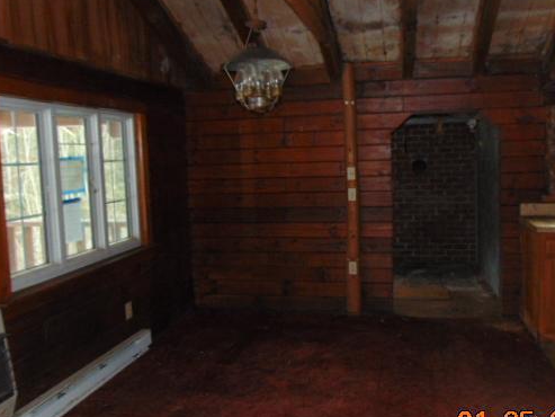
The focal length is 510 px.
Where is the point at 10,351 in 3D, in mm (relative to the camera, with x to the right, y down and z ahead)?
(-1375, 734, 2676)

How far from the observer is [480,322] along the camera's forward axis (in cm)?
419

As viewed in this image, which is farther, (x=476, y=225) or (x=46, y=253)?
(x=476, y=225)

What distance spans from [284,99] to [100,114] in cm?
165

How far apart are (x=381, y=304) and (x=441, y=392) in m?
1.58

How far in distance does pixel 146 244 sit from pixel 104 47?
1.49m

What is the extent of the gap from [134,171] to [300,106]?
1.55 meters

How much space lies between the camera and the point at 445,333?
13.1ft

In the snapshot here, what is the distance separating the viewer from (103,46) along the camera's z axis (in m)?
3.36

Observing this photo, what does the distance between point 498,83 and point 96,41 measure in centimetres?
310

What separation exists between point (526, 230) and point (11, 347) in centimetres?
363

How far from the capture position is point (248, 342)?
3983 mm

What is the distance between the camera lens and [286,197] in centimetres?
460

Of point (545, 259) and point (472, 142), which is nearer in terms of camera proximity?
point (545, 259)

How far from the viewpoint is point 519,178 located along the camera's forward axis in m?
4.16

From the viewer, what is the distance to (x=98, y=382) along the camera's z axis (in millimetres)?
3254

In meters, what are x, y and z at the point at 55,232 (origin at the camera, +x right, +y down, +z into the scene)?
(-1.33, 0.15, 3.11)

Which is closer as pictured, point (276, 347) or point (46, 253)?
point (46, 253)

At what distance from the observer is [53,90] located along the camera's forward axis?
9.70ft

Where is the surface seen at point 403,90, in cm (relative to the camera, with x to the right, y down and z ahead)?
(108, -101, 433)

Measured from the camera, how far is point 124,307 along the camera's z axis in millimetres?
3699

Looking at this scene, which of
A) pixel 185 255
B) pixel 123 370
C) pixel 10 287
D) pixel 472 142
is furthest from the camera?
pixel 472 142

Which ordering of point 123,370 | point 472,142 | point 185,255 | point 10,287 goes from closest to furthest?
point 10,287 < point 123,370 < point 185,255 < point 472,142
